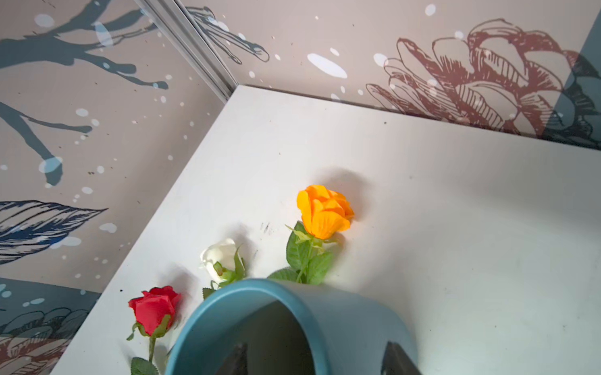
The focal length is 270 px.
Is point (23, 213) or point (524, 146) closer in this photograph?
point (524, 146)

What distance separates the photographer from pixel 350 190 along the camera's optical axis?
35.7 cm

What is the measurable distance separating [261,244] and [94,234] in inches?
13.40

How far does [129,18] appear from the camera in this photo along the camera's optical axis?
18.27 inches

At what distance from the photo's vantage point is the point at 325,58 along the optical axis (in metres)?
0.40

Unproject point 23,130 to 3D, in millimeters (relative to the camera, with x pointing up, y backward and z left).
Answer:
(73, -408, 386)

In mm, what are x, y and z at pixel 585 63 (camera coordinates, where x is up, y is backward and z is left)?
(102, -229, -251)

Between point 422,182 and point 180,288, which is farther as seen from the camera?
point 180,288

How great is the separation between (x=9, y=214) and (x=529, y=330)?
657 mm

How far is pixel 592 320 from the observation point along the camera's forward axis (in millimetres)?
206

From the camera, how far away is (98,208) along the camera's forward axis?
0.50 meters

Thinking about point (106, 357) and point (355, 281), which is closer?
point (355, 281)

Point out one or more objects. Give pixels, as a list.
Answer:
- tall blue cylindrical vase (349, 319)

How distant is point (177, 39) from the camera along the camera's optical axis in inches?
20.31

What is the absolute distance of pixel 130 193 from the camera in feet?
1.76

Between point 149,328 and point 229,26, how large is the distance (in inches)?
17.16

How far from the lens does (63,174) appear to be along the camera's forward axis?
45.3 cm

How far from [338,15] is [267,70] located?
202 millimetres
